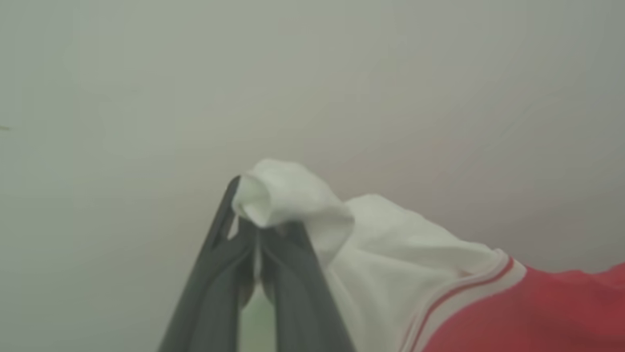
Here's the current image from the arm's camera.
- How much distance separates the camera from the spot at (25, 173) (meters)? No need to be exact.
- 0.24 m
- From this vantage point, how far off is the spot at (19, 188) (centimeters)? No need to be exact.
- 25 cm
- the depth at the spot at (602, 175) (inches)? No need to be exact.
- 13 in
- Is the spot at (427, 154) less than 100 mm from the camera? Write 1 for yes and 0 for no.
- 0
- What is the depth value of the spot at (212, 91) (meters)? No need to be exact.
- 0.24 m
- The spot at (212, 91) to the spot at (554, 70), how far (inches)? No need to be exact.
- 9 in
